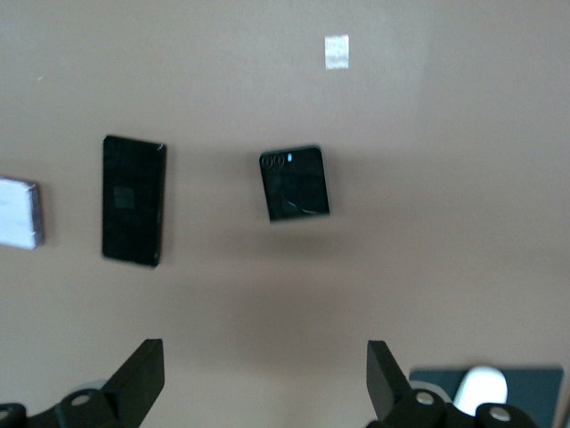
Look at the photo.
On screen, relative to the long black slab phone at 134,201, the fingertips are lower.
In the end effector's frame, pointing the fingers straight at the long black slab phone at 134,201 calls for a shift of 17.4 centimeters left and 6.0 centimeters up.
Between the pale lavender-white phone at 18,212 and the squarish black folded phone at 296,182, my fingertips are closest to the squarish black folded phone.
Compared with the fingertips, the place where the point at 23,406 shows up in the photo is lower.
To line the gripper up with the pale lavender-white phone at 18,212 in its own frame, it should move 32.0 centimeters left and 4.6 centimeters up.
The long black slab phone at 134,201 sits 41.0 centimeters from the camera.
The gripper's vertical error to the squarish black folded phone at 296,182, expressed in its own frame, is 8.2 centimeters up.
